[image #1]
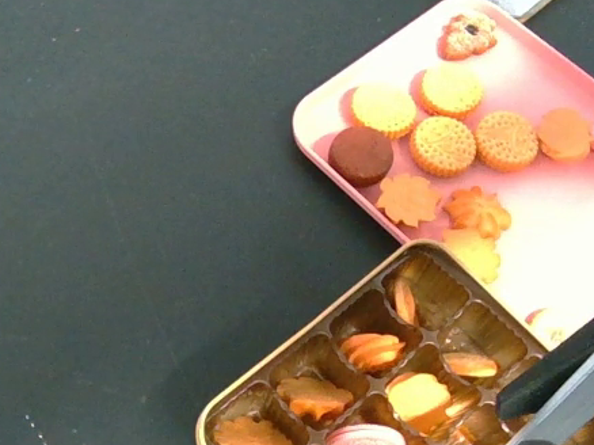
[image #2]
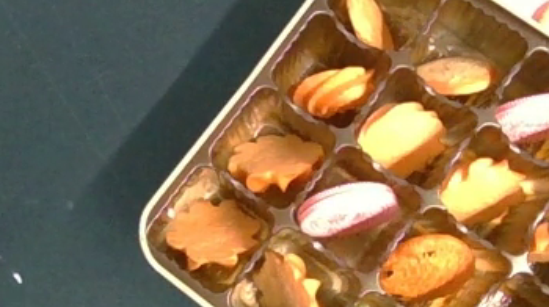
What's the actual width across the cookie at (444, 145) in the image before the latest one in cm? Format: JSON {"answer_cm": 4.9}
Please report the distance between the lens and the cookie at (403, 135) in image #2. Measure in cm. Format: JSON {"answer_cm": 30.0}
